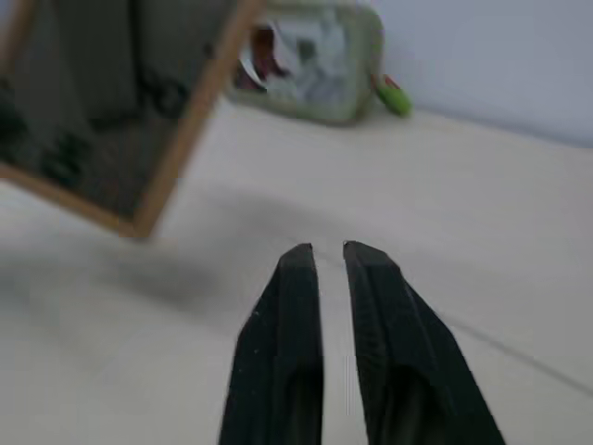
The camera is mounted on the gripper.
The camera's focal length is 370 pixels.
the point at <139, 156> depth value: 20.1 cm
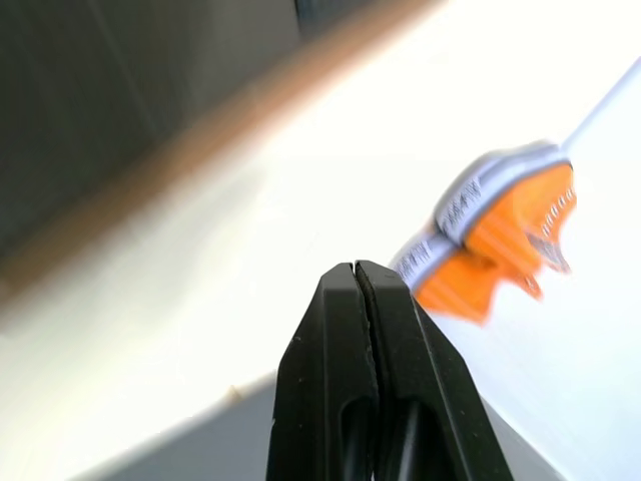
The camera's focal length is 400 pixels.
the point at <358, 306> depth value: 7.3 cm
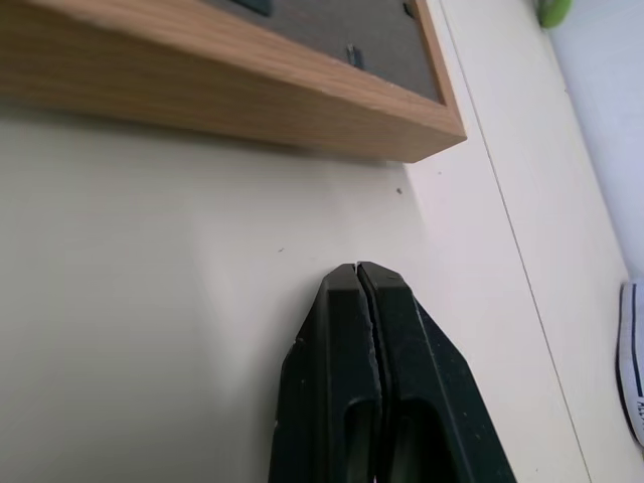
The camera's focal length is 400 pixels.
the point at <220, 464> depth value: 7.2 cm
